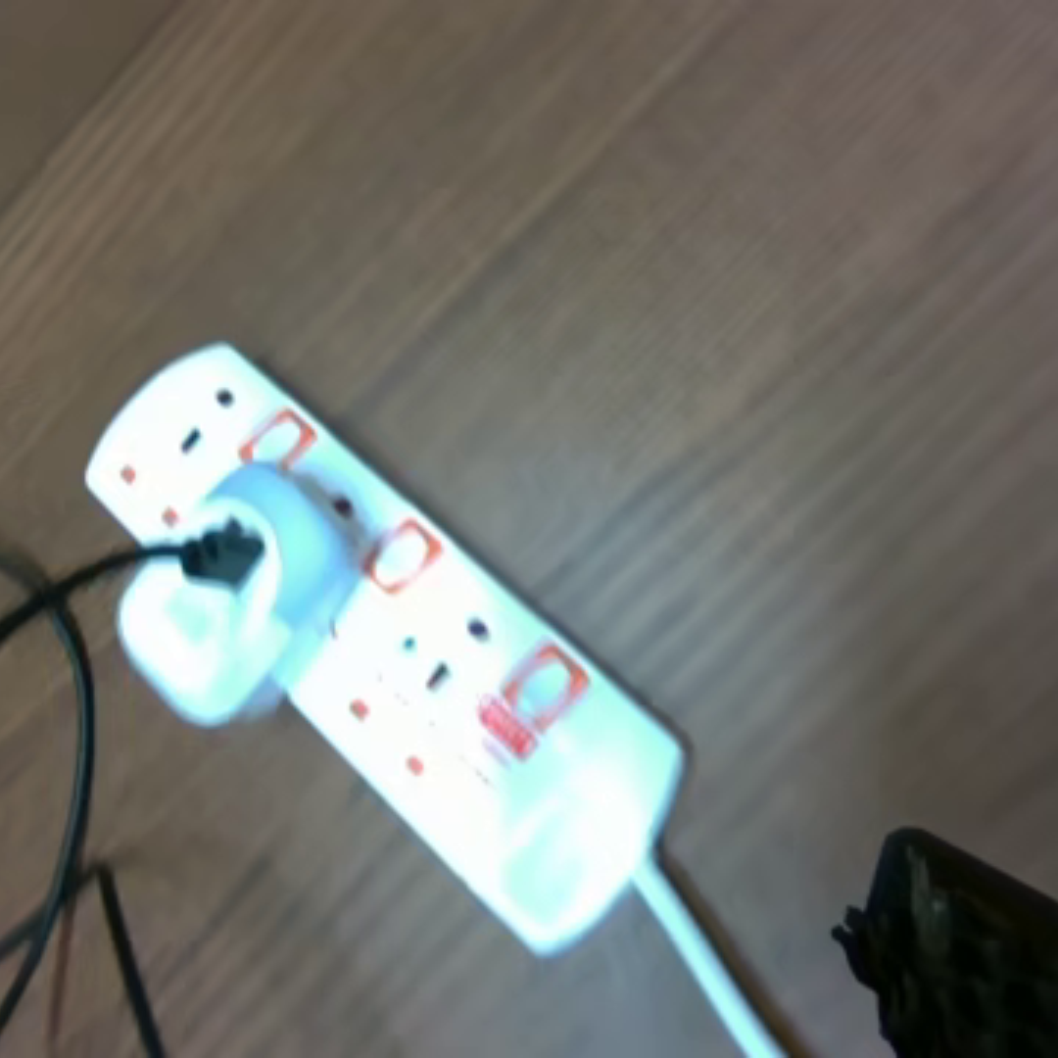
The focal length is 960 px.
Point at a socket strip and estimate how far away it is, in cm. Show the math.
Position in the image: (512, 750)
Edges: (307, 716), (467, 556)
Size in pixels = √((467 - 307)² + (716 - 556)²) = 226 px
True size ≈ 6.5 cm
Depth = focal length · true size / size in pixels = 960 · 6.5 / 226 = 27.6 cm
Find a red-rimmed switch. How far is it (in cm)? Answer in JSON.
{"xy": [407, 548], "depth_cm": 27.5}
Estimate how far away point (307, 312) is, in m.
0.322
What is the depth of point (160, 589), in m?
0.265
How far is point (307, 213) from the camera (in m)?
0.328
